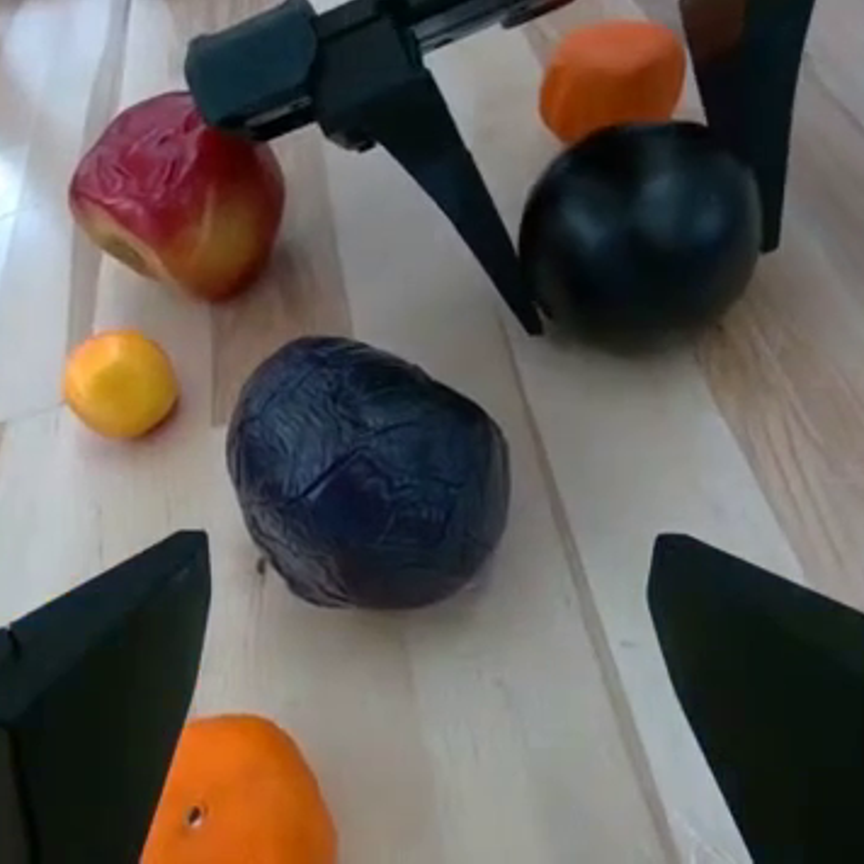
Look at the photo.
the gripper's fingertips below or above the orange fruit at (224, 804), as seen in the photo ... above
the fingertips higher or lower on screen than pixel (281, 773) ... higher
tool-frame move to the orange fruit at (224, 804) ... 3.5 cm left / 5.6 cm down / 1.3 cm forward
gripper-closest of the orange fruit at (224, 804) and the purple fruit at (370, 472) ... purple fruit
